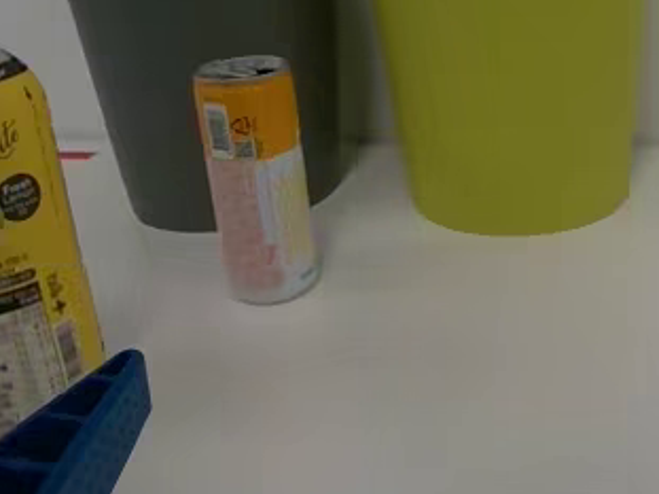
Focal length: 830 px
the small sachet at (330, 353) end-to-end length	no small sachet in this image
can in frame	yes
